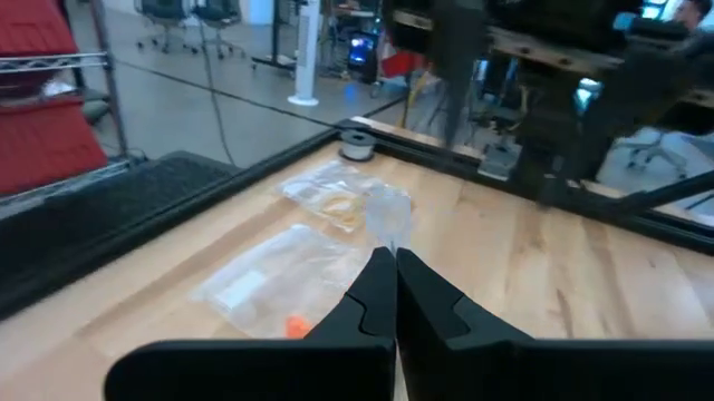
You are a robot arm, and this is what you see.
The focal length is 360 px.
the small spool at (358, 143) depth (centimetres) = 66.0
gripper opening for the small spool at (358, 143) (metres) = 0.054
